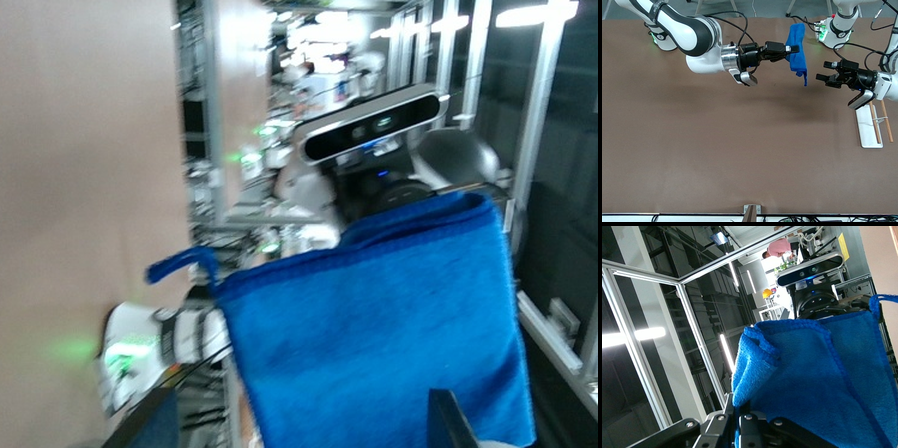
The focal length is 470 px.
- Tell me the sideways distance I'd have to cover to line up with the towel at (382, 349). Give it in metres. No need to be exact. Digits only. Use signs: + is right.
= +0.03
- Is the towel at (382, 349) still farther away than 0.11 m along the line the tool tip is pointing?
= no
